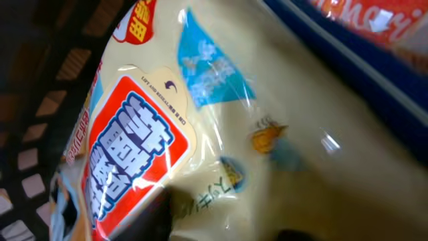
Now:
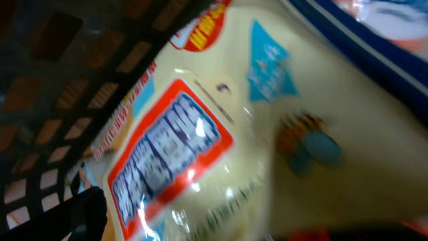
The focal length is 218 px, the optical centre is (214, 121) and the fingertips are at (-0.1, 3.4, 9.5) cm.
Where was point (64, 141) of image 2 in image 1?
[37, 119]
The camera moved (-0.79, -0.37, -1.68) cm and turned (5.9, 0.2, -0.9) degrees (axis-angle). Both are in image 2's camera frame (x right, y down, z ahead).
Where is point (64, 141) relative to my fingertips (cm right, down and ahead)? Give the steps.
In image 1: (37, 119)
Lens distortion: small
Without the rotation = (37, 119) rotated by (-5.9, -0.2, 0.9) degrees = (35, 139)
Disparity in x = 35 − 64 = -29 px
Pixels from centre = 35 − 214 = -179 px
Depth = (focal length × move right − pixels from centre × move ahead) / disparity = (218 × (-0.79) − (-179) × (-1.68)) / (-29) = (-172.22 − 300.72) / (-29) = -472.94 / (-29) = 16.3 cm
Right of the camera ≈ -11.4 cm
Down from the camera ≈ 1.5 cm
Offset = (right, down, depth) − fingertips = (-11.4, 1.5, 16.3) − (-0.1, 3.4, 9.5) = (-11.3, -1.9, 6.8) cm
Between the fingers? no
